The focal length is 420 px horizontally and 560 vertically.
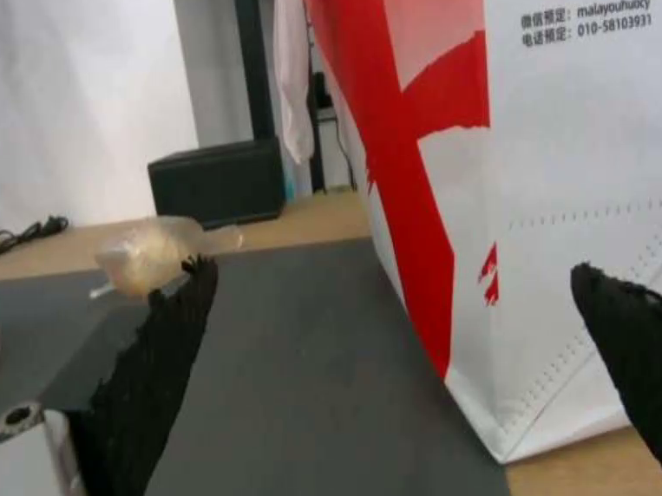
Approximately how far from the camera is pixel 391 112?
0.22 m

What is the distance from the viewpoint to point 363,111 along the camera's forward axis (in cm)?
24.8

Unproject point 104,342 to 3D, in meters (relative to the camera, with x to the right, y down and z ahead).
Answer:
(-0.044, 0.014, 0.086)

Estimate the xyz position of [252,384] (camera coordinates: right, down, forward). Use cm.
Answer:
(-5.9, 7.8, 32.4)

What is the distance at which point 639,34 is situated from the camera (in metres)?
0.17

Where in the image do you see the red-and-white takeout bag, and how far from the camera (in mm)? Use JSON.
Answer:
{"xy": [565, 179], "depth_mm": 185}

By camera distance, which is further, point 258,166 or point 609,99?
point 258,166

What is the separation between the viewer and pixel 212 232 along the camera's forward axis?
708mm

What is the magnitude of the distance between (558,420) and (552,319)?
0.04m

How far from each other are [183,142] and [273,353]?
59.9 centimetres

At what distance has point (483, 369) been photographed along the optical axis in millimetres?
209

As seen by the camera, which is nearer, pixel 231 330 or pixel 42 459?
pixel 42 459

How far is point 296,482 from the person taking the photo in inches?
9.29

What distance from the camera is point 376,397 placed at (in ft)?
0.94

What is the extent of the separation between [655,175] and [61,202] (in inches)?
40.95

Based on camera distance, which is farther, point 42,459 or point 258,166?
point 258,166

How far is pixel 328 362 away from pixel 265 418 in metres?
0.06

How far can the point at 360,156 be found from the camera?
270 millimetres
